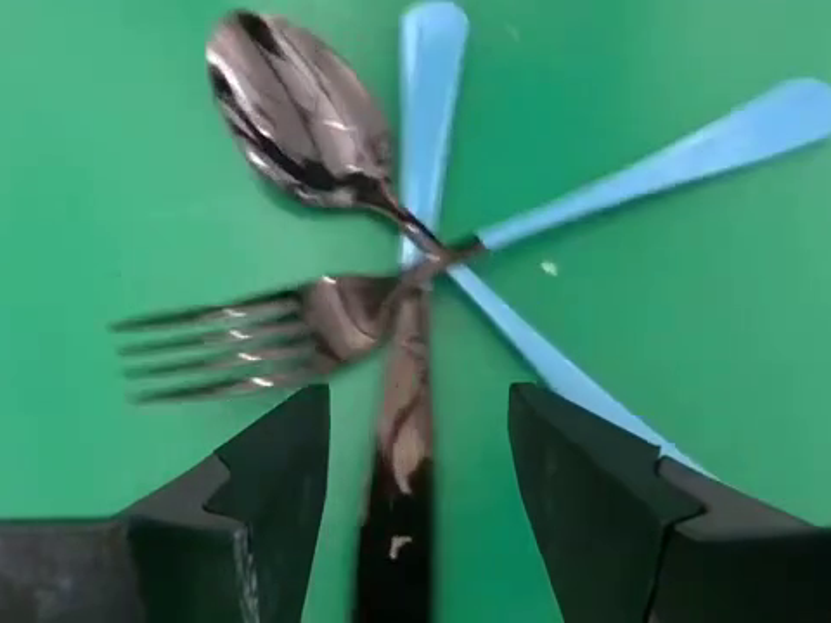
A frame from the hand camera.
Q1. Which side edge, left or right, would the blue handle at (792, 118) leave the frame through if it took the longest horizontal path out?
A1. left

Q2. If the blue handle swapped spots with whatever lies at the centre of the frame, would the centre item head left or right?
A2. right

